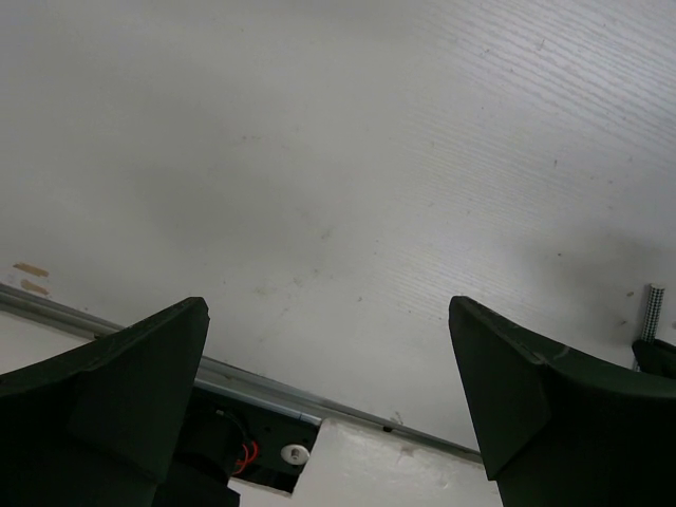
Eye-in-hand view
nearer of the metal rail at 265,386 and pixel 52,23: pixel 52,23
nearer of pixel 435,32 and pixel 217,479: pixel 435,32
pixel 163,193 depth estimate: 13.1 inches
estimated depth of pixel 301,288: 14.0 inches
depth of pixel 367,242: 13.1 inches
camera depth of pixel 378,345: 14.7 inches
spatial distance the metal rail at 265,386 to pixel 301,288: 4.6 inches
